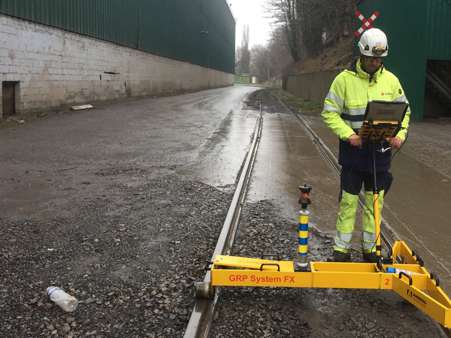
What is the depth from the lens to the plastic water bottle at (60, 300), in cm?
318.2
